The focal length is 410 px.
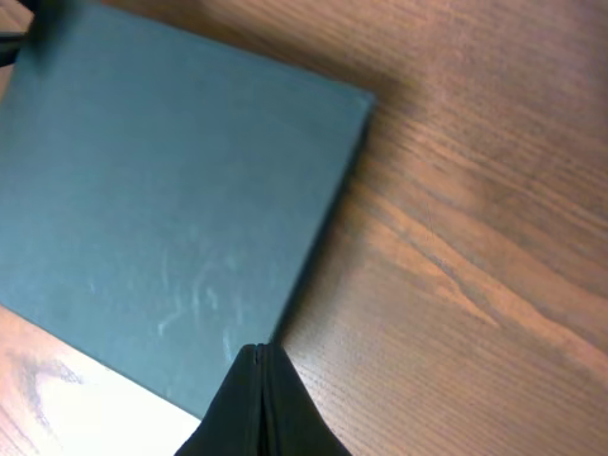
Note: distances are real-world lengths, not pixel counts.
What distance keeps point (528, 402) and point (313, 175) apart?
0.194 meters

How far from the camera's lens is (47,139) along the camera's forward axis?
0.221 metres

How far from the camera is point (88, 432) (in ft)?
0.955

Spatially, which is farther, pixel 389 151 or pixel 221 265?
pixel 389 151

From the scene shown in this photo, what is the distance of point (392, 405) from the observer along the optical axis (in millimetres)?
271

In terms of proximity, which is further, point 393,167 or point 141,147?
point 393,167

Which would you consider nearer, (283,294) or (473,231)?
(283,294)

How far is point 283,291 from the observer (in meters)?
0.207

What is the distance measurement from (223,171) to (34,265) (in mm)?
122

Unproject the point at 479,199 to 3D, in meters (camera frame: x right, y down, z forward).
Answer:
(0.109, -0.018, 0.271)

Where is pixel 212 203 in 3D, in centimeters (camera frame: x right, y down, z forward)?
(-4.9, -1.3, 21.3)

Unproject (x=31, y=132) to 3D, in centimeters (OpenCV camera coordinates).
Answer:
(-15.8, -5.6, 22.1)

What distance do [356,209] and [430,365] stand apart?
109mm

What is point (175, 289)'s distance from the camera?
211 millimetres

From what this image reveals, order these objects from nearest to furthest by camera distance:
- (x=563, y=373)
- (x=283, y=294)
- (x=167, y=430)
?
(x=283, y=294) → (x=563, y=373) → (x=167, y=430)

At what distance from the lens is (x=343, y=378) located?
27.5 cm

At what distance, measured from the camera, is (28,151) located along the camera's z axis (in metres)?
0.221

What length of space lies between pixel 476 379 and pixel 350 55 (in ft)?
0.737

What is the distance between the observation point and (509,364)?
26.5cm

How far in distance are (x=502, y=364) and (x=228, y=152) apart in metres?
0.209

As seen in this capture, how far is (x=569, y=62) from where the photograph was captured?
0.268m

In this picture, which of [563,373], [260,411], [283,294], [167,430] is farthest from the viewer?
[167,430]

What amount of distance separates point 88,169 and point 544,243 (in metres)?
0.274
